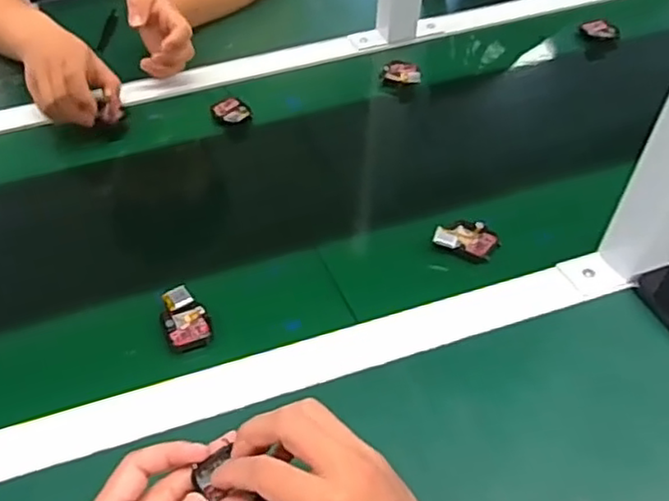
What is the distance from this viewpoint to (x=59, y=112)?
0.67 metres

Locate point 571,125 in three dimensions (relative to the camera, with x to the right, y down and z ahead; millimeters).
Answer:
(314, -168, 942)

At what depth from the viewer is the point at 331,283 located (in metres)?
0.55

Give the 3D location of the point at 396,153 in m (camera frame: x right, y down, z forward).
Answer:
(0.083, -0.138, 0.965)

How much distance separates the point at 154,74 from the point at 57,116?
12.7 centimetres

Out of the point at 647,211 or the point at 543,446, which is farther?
the point at 647,211

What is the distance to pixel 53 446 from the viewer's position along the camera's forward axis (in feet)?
1.48

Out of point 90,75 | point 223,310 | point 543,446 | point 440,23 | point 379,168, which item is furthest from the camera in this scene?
point 379,168

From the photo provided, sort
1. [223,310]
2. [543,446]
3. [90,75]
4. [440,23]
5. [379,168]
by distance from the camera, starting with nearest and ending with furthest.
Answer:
1. [543,446]
2. [223,310]
3. [90,75]
4. [440,23]
5. [379,168]

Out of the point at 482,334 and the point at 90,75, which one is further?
the point at 90,75

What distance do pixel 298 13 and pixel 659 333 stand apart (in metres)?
0.64

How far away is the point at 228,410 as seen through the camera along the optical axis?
18.58 inches

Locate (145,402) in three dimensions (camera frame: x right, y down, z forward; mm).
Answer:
(-146, 117, 481)

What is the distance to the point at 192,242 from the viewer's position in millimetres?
869

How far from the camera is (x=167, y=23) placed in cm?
74.0

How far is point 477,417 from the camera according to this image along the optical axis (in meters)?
0.48

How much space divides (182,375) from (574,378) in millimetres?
293

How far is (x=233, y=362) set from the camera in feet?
1.69

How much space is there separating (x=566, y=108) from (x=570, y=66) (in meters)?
0.06

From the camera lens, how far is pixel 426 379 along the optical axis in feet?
1.62

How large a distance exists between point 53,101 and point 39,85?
0.084 feet

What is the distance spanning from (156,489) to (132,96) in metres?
0.51

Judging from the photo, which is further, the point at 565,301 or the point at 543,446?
the point at 565,301
